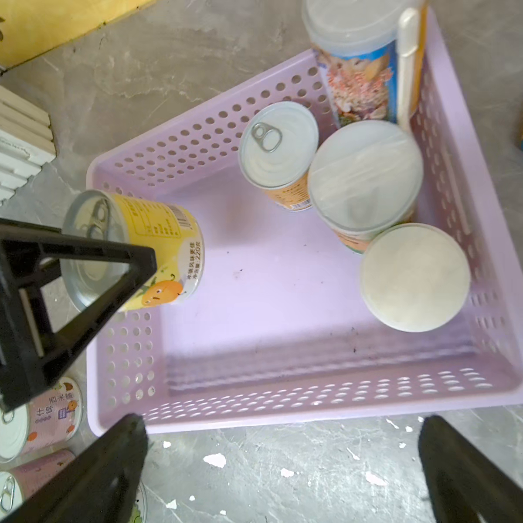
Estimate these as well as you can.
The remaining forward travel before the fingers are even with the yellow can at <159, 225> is 4.9 inches.
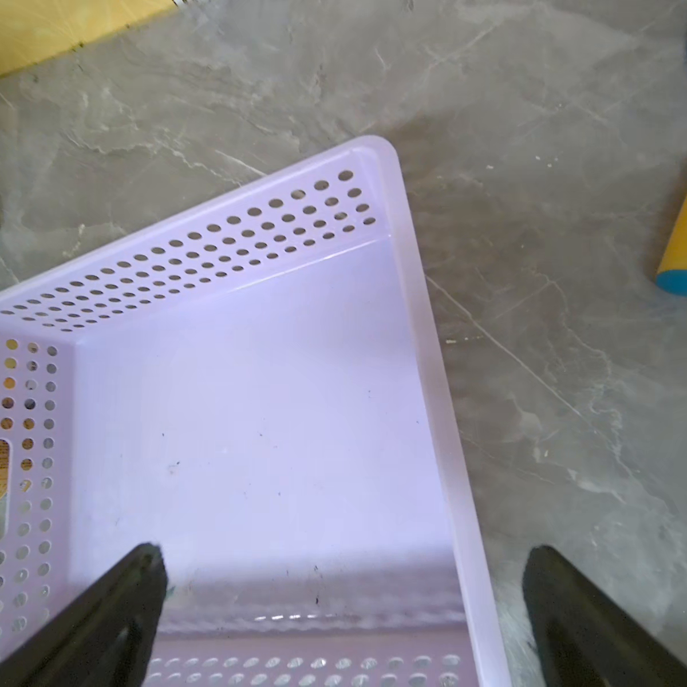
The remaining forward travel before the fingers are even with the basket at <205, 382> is 7.8 inches.
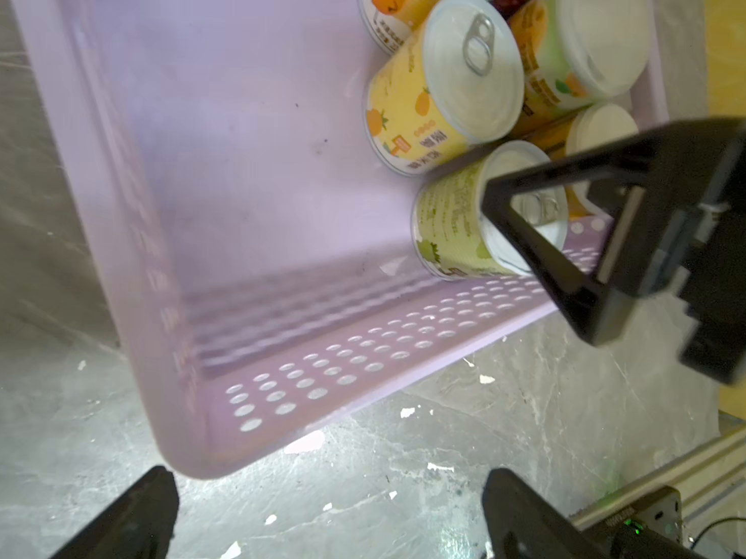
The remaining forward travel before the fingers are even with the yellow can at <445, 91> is 5.7 inches.
